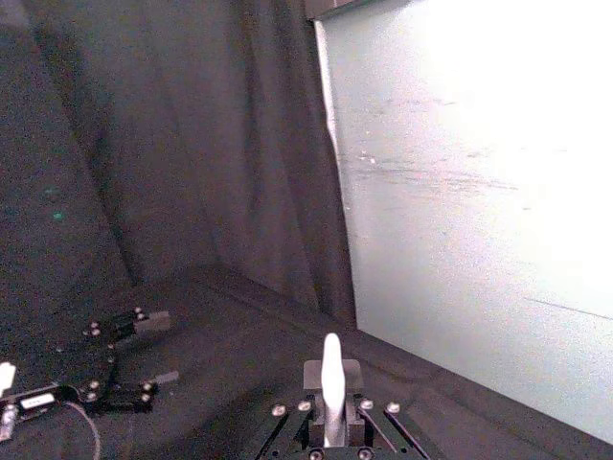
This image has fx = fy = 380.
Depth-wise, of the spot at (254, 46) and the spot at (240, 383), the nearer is the spot at (240, 383).
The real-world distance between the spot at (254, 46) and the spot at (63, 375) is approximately 64 cm.
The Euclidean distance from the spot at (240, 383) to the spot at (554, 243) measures 51 cm.
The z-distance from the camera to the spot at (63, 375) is 32 cm.
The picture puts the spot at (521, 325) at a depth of 67 cm.
